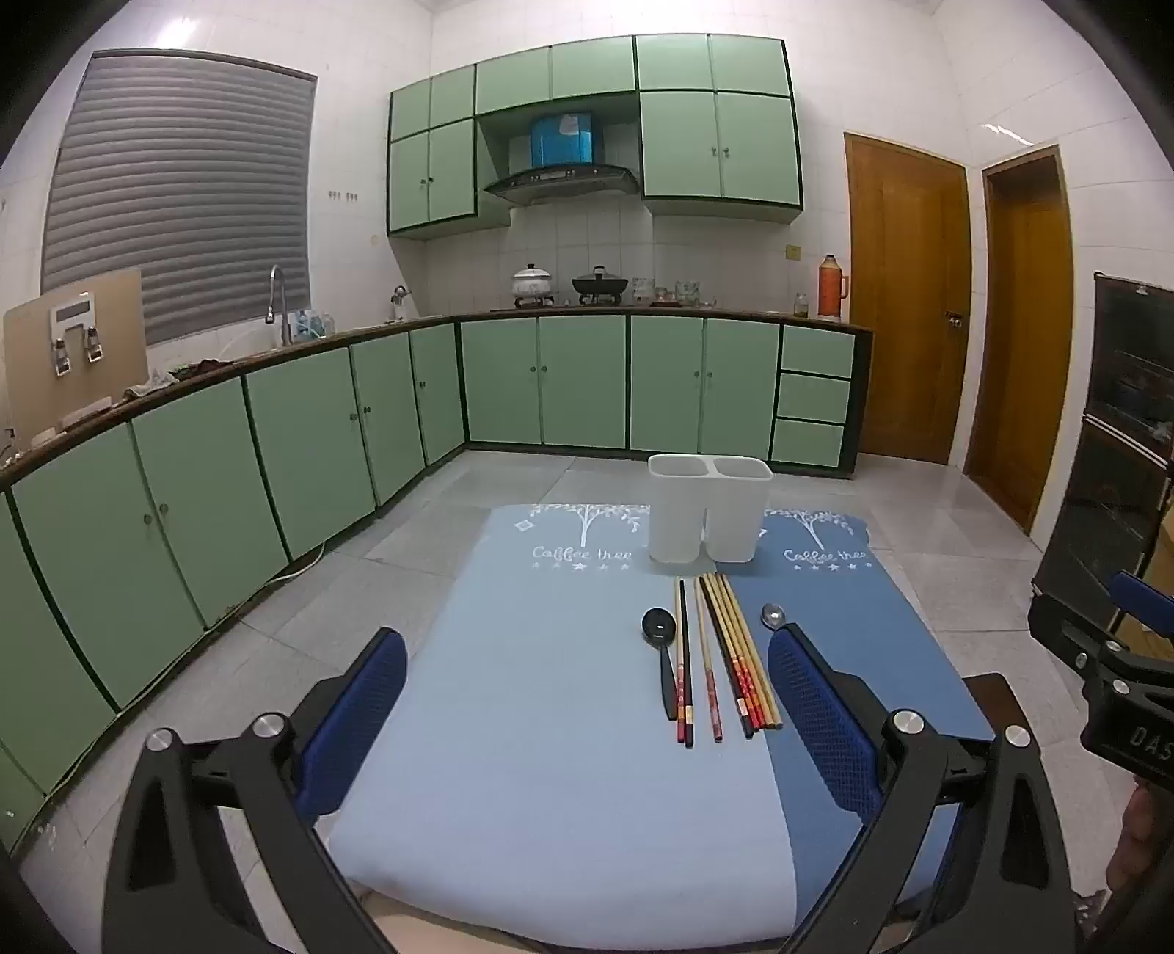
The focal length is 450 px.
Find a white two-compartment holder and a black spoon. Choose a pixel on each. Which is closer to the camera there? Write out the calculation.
White two-compartment holder: at (703, 494), depth ≈ 52.4 cm
Black spoon: at (658, 624), depth ≈ 44.8 cm
Compare the depths: 44.8 < 52.4
Closer to the camera: black spoon
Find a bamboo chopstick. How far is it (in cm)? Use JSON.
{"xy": [715, 717], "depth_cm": 34.2}
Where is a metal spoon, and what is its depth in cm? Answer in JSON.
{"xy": [772, 614], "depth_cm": 45.6}
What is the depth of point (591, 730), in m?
0.342
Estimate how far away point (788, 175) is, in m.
1.581
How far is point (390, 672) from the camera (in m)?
0.097
